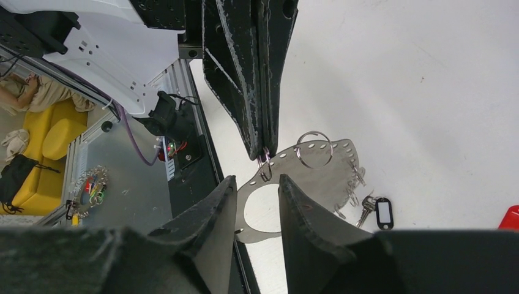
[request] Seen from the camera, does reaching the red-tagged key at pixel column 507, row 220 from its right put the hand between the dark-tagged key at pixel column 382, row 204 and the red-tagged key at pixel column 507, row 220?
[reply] no
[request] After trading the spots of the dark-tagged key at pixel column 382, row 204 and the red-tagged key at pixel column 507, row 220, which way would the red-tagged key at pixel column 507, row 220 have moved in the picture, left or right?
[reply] left
